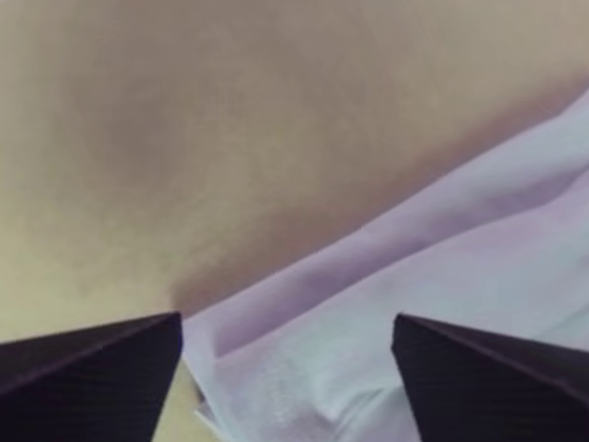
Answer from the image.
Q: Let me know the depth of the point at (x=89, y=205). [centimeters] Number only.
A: 15.3
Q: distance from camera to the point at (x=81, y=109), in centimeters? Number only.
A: 16.0
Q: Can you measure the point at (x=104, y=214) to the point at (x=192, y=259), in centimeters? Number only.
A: 3.5
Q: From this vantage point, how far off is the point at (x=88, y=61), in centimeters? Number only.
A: 16.5
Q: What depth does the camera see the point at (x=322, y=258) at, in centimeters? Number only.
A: 16.4
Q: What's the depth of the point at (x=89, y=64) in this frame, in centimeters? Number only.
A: 16.5
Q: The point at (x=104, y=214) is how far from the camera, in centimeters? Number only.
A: 15.4
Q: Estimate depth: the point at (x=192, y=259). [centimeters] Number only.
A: 15.8
